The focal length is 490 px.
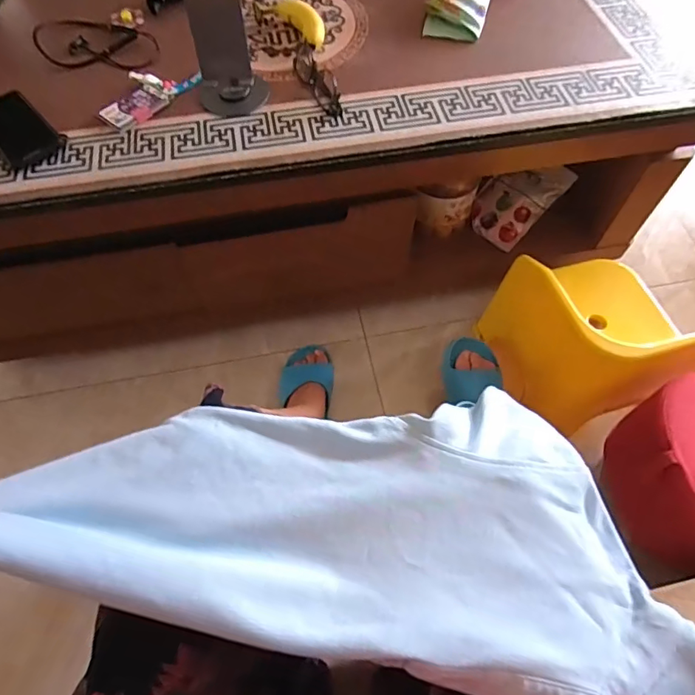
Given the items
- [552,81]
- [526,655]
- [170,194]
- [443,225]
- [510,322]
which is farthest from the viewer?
[443,225]

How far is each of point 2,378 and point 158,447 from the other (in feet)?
2.460

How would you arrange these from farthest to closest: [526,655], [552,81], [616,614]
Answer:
[552,81]
[616,614]
[526,655]

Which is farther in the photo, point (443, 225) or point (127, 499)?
point (443, 225)

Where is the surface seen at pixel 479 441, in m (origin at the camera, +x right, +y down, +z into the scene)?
(0.117, 0.084, 0.430)

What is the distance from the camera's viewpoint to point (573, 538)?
0.382 m

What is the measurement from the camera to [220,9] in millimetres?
603

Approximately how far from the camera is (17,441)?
0.905 metres

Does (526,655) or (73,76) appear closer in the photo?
(526,655)

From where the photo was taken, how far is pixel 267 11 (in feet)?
2.658

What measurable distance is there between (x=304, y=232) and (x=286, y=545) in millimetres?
559

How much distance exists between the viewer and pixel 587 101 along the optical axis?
0.705 meters

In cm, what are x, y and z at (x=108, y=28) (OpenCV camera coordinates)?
(-38.7, -51.6, 78.5)

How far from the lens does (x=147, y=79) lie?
0.713 meters

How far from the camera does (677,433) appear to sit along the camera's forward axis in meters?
0.651

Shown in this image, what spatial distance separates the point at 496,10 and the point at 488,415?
736 millimetres

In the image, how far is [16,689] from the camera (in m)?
0.742

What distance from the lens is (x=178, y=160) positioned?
2.167ft

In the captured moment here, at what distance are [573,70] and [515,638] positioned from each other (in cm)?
78.0

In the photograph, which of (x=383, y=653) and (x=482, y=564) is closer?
(x=383, y=653)

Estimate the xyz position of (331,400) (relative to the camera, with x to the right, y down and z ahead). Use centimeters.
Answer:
(-3.0, 9.9, 91.1)

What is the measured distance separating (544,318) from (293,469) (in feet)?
1.666

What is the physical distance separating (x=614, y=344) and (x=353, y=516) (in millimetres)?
479
